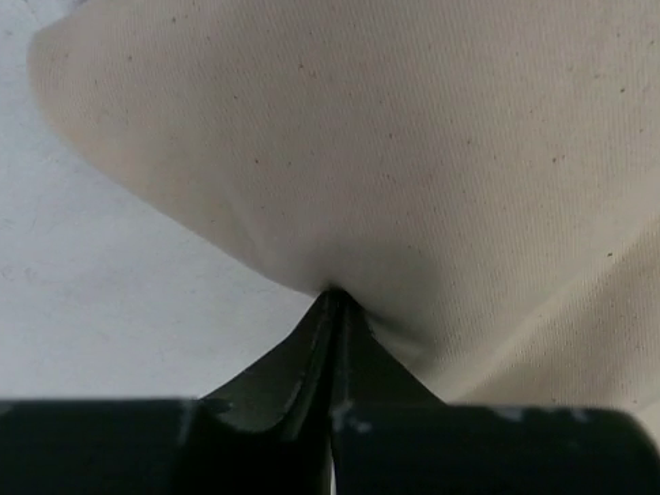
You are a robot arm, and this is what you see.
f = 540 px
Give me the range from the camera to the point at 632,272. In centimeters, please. I'd estimate 17.0 cm.
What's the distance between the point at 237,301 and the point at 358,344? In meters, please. Close to 0.107 m.
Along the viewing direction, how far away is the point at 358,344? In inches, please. It's roughly 4.0 in from the lens.
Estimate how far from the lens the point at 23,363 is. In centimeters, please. That's 20.8 cm.
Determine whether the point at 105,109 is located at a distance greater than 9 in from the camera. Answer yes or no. no
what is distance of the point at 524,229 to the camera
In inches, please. The point at 524,229 sits about 6.1 in away.
